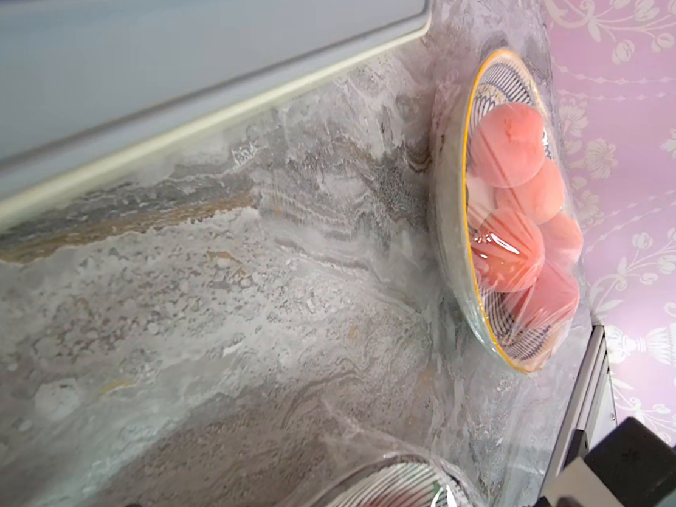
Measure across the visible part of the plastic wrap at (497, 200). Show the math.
Actual span ≈ 19.3 cm
Edges: (467, 91), (543, 363)
Span in the image = √((543 - 467)² + (363 - 91)²) = 282 px
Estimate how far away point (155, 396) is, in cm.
12.8
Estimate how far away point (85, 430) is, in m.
0.113
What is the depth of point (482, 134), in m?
0.247
